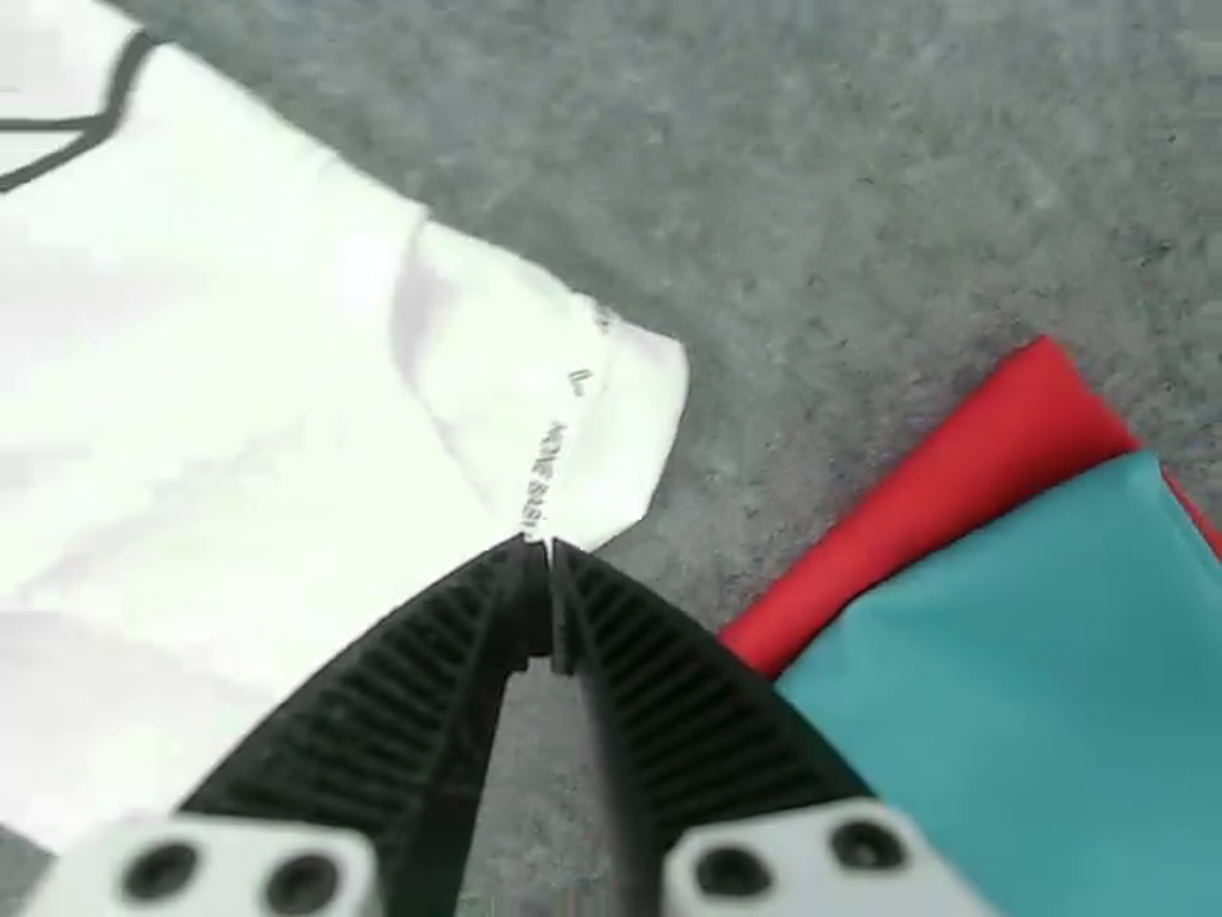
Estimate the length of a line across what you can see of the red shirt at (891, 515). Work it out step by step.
Physical span ≈ 8.7 cm
Opposite edges: (757, 599), (1090, 391)
Apparent span = √((1090 - 757)² + (599 - 391)²) = 393 px
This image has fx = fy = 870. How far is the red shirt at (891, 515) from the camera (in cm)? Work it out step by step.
Distance = focal length · physical span / apparent span = 870 · 8.7 / 393 = 19.3 cm
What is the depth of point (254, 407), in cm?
19.2
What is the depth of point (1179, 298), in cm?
19.5
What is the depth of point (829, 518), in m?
0.209
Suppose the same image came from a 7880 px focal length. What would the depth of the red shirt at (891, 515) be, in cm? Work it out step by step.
Distance = focal length · physical span / apparent span = 7880 · 8.7 / 393 = 174.4 cm
